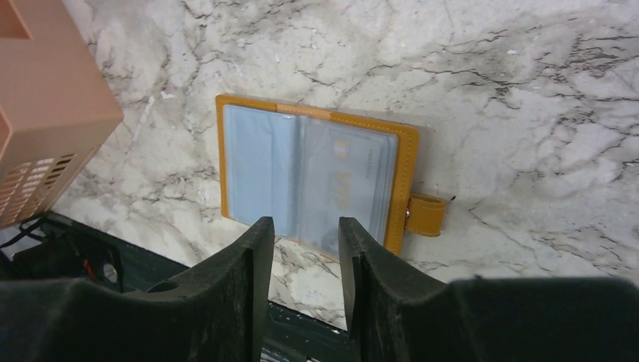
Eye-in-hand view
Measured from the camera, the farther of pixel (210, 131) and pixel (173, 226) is pixel (173, 226).
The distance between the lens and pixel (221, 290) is 7 centimetres.
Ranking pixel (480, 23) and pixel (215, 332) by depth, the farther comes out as pixel (480, 23).
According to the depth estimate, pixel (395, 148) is 18 centimetres from the camera.
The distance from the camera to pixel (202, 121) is 27 centimetres.
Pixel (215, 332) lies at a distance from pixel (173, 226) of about 31 centimetres.
